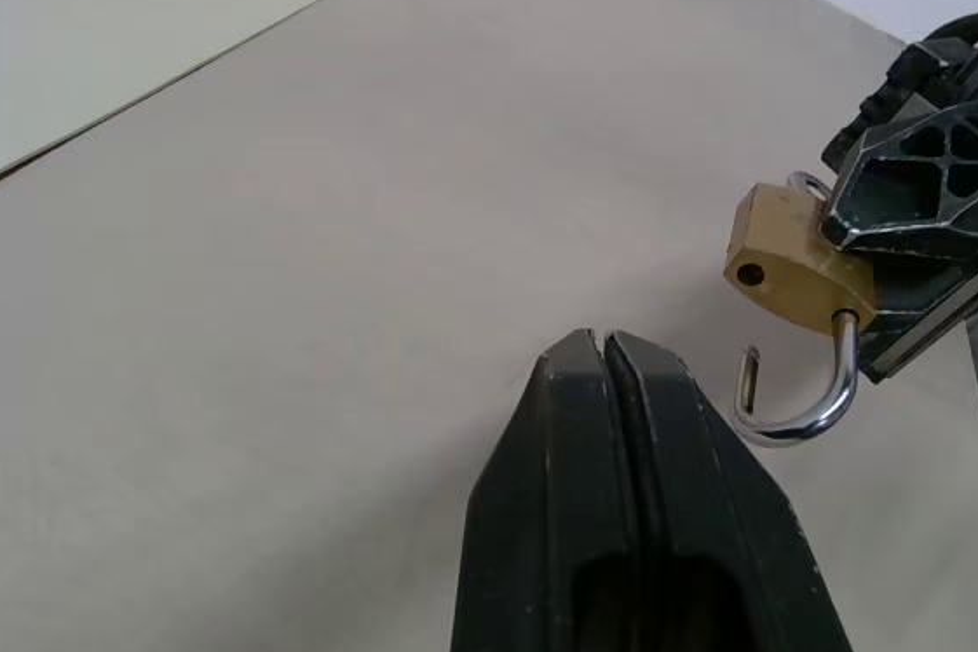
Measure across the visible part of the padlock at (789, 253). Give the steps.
Real size: about 2.9 cm
Edge pixels: (738, 210), (868, 320)
Size in the image = sqrt((868 - 738)^2 + (320 - 210)^2) = 170 px
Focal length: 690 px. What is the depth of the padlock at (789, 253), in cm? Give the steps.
Depth = focal length * real size / size in the image = 690 * 2.9 / 170 = 11.8 cm
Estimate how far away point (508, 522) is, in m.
0.063
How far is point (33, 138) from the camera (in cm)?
20.1
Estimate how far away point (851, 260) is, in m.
0.120
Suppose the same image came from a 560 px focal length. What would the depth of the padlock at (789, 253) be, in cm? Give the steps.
Depth = focal length * real size / size in the image = 560 * 2.9 / 170 = 9.6 cm
